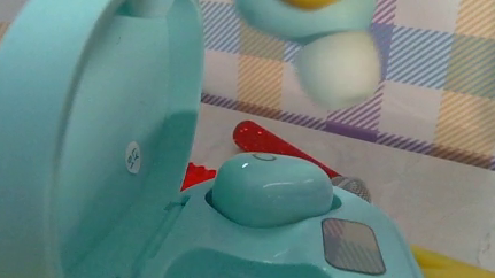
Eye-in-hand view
[request] From the camera's angle, does the lid head right if it's pushed at the earbud seen at (x=262, y=191)?
[reply] yes
[request] If a crop box centered on the lid were slid until it was centered on the earbud seen at (x=262, y=191), would it slide right or left?
[reply] right
